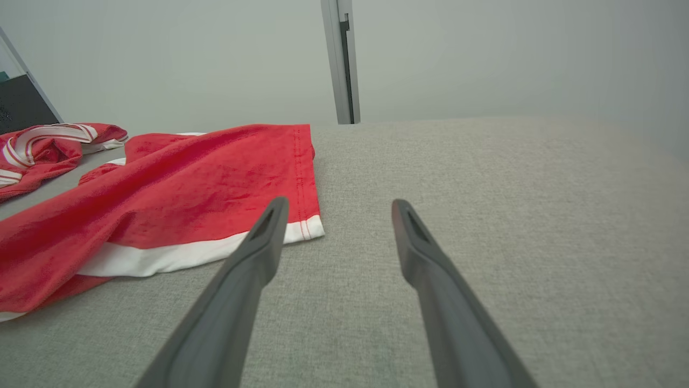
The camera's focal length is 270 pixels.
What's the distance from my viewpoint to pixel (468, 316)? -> About 6.2 cm
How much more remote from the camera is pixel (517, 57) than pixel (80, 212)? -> About 36.2 cm
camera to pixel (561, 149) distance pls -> About 28.8 cm
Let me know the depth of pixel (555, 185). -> About 23.9 cm
